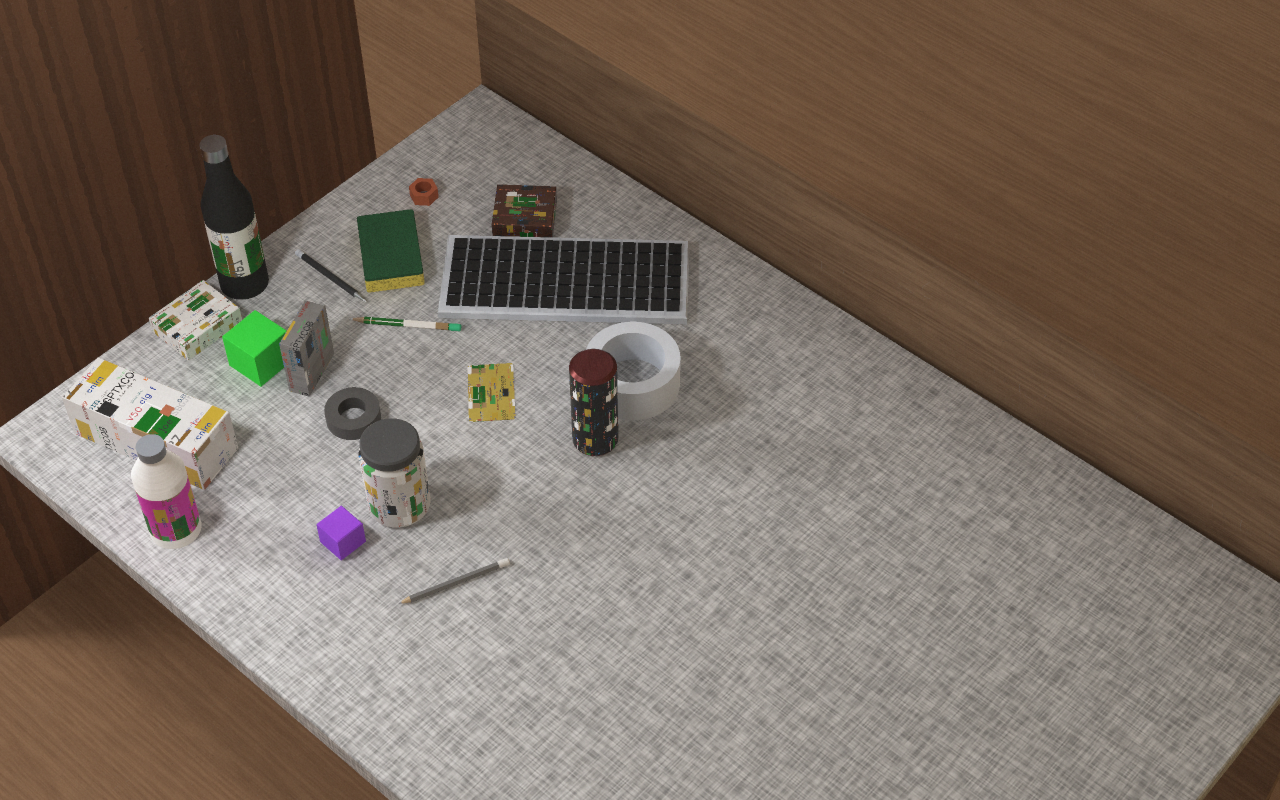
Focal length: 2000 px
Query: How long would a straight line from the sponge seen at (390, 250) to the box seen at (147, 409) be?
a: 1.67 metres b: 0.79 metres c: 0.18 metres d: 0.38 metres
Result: d
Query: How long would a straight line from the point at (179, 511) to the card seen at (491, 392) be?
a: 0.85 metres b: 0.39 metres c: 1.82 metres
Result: b
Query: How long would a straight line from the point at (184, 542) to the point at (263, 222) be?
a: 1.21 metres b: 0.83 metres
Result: b
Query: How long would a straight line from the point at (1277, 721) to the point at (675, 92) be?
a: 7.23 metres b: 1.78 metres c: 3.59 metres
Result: b
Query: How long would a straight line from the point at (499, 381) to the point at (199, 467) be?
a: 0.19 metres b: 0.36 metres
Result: b
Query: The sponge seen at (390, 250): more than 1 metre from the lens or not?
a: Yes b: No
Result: a
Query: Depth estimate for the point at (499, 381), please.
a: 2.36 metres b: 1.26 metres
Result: a
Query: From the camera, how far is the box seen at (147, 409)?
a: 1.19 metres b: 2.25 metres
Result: b
